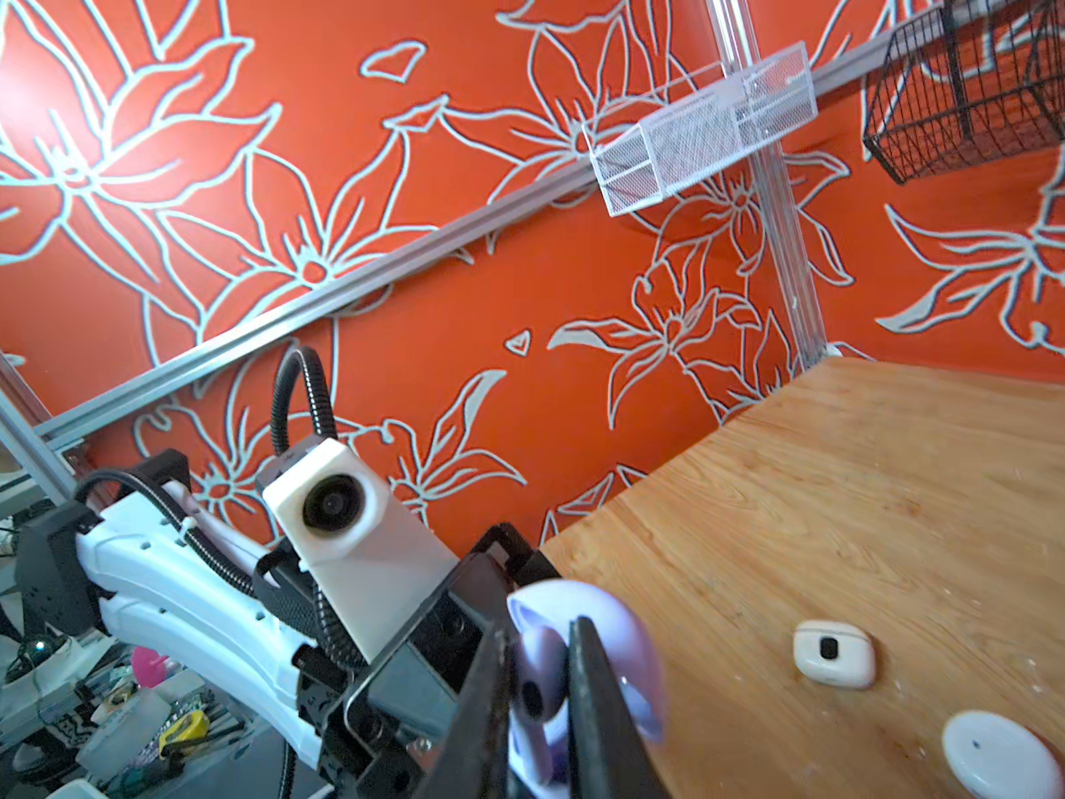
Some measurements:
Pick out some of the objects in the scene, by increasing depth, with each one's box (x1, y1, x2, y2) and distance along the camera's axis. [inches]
- white oval object: [942, 710, 1064, 799]; 10.2 in
- white mesh basket: [589, 42, 817, 216]; 20.9 in
- yellow tool: [158, 709, 210, 754]; 24.1 in
- pink round object: [131, 647, 169, 688]; 27.5 in

